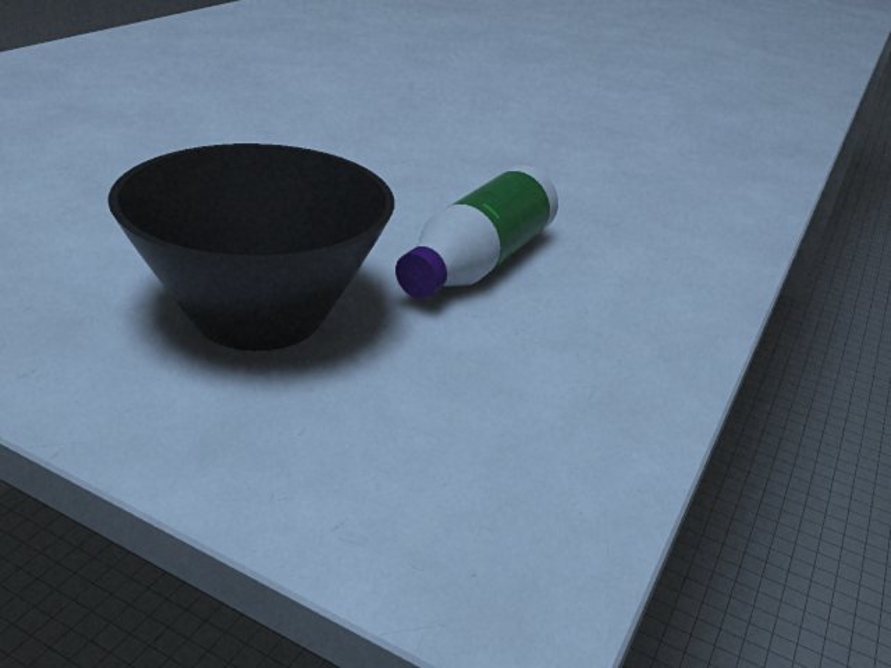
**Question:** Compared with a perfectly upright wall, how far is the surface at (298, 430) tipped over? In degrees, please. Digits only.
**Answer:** 90

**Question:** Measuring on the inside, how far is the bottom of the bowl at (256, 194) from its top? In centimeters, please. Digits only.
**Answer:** 7

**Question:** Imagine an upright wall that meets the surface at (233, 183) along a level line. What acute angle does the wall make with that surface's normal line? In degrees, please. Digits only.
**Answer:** 64

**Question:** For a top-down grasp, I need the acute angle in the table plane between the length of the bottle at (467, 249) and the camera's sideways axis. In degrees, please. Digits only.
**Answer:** 59

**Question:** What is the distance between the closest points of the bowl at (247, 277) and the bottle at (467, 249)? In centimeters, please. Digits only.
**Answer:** 3

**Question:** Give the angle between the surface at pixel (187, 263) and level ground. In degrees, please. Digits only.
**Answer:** 66

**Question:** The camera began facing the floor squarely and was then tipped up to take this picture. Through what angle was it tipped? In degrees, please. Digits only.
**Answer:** 57

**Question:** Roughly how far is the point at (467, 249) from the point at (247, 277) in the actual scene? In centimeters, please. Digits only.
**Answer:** 16

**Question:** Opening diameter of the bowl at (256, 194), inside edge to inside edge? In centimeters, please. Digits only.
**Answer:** 14

